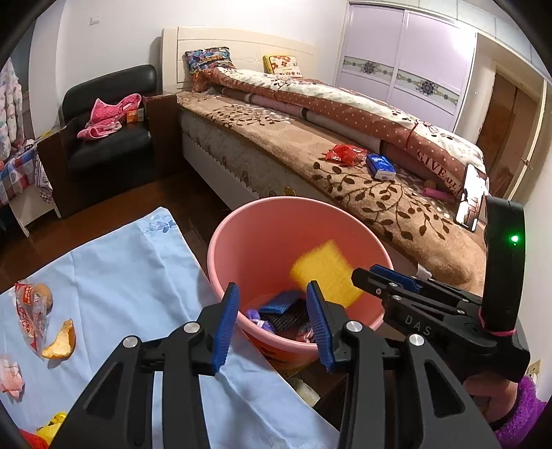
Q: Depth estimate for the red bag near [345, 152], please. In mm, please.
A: 473 millimetres
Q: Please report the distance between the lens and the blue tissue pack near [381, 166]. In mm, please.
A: 438 millimetres
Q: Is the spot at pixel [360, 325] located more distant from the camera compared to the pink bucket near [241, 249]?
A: nope
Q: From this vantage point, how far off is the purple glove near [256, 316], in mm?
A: 387 millimetres
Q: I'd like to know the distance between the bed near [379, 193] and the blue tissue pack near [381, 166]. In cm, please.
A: 7.9 centimetres
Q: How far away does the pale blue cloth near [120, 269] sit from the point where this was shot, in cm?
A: 22.0 centimetres
